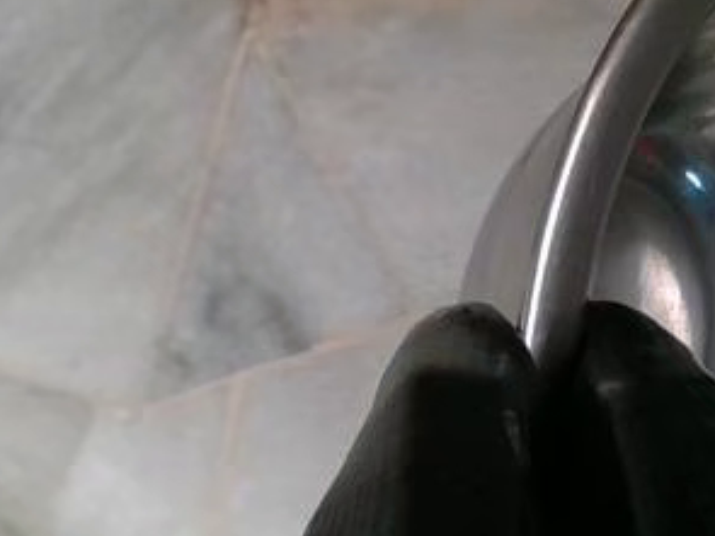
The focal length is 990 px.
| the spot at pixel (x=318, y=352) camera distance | 0.675 metres |
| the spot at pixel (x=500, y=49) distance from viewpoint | 0.672 metres |
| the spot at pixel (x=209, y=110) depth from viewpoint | 0.690 metres |
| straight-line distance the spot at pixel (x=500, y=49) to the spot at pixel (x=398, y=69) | 0.071 metres |
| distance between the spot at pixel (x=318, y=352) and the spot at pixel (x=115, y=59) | 0.247 metres |
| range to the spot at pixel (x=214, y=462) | 0.679 metres |
